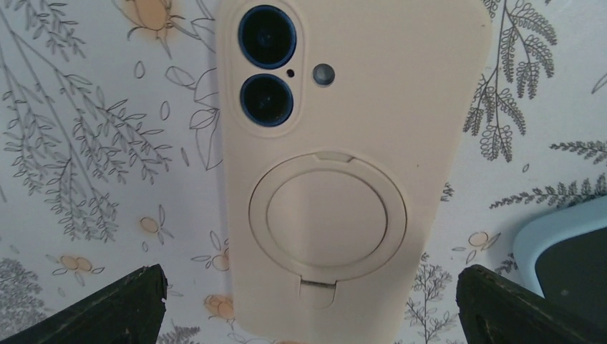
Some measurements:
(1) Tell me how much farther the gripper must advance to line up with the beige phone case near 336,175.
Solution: Approx. 2.4 centimetres
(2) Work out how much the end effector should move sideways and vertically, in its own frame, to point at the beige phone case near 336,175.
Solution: 0.8 centimetres right, then 2.5 centimetres up
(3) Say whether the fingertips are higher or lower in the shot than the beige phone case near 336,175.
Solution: Lower
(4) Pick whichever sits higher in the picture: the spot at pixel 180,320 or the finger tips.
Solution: The finger tips
